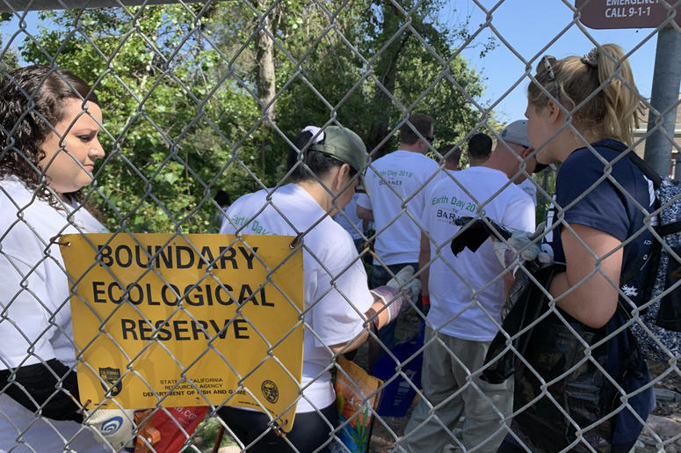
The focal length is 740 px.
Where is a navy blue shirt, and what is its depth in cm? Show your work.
Location: (619, 219)
Edges: (596, 142), (635, 438)
Apparent span = √((635 - 596)² + (438 - 142)²) = 299 px
True span ≈ 69.2 cm
Distance = focal length × true span / apparent span = 740 × 69.2 / 299 = 171.3 cm
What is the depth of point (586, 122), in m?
1.842
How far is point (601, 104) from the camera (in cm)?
182.5
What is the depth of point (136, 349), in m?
1.883
